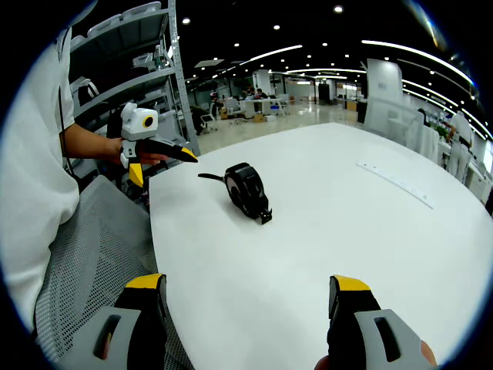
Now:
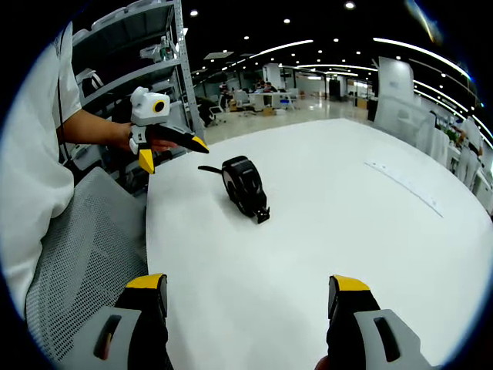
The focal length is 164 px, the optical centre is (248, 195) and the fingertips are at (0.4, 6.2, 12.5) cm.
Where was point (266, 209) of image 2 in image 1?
[268, 211]
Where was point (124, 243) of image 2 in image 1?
[130, 250]
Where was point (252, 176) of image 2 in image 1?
[255, 180]
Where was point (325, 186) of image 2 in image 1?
[321, 188]
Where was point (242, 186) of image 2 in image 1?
[246, 191]
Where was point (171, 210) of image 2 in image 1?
[174, 215]
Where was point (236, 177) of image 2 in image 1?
[241, 182]
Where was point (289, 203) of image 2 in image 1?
[288, 207]
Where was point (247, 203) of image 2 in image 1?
[251, 206]
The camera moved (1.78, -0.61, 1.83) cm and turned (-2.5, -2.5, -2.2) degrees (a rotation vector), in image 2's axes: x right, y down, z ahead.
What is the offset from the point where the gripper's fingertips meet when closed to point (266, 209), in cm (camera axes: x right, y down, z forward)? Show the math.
In image 1: (268, 211)
Lens distortion: small
Without the rotation = (268, 211) rotated by (2.5, 2.5, 2.2) degrees = (275, 205)
Disparity in x = 275 − 266 = 9 px, too small to triangulate
Depth ≈ 26.7 cm
Right of the camera = (x − centre x) × depth ÷ focal length = (266 − 248) × 26.7 ÷ 164 = 2.9 cm
Down from the camera = (y − centre y) × depth ÷ focal length = (209 − 195) × 26.7 ÷ 164 = 2.3 cm
Offset = (right, down, depth) − fingertips = (2.9, 2.3, 26.7) − (0.4, 6.2, 12.5) = (2.5, -3.9, 14.2) cm
Is that point where the fingertips would close? no
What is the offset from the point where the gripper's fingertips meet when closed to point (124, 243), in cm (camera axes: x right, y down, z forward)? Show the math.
In image 1: (130, 250)
Lens distortion: too large to triangulate
Depth ≈ 22.6 cm
Right of the camera ≈ -22.7 cm
Down from the camera ≈ 8.9 cm
Offset = (right, down, depth) − fingertips = (-22.7, 8.9, 22.6) − (0.4, 6.2, 12.5) = (-23.1, 2.7, 10.1) cm
Is that point where the fingertips would close? no
